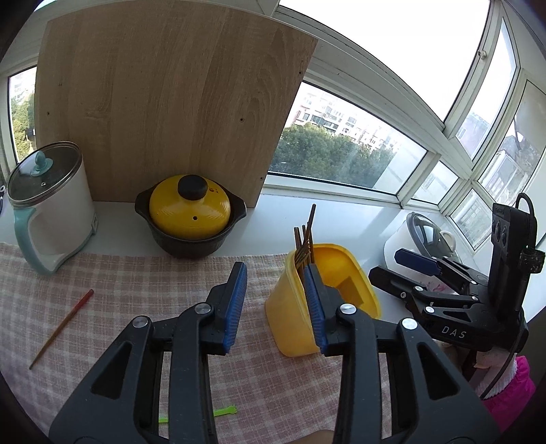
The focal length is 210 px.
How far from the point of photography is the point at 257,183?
18.66 inches

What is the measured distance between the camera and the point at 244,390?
22.2 centimetres

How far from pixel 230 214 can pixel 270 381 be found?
0.290m

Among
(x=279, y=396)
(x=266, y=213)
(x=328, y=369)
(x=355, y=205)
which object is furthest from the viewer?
(x=355, y=205)

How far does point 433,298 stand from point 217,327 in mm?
151

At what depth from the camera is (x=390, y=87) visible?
0.407 metres

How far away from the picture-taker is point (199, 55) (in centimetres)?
25.4

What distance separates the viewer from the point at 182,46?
23.2 cm

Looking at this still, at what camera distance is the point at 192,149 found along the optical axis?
366 mm

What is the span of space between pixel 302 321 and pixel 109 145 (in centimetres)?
43.1

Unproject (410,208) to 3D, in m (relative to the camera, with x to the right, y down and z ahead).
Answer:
(0.742, -0.038, 0.971)

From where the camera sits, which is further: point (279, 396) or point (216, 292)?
point (279, 396)

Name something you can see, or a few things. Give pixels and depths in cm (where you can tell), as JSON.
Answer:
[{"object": "pink checked cloth", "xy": [119, 290], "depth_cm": 25.2}, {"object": "wooden board", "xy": [163, 102], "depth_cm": 28.7}, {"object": "white kettle", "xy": [51, 218]}, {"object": "yellow lid", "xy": [189, 208], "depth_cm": 30.8}, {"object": "green pick", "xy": [224, 412]}]

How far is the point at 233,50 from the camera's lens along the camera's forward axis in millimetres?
266

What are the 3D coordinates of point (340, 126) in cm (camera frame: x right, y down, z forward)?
(19.7, -26.3, 56.0)

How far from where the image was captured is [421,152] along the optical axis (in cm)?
74.9

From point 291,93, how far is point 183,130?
21.5 cm

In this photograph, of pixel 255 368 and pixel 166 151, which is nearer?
pixel 255 368
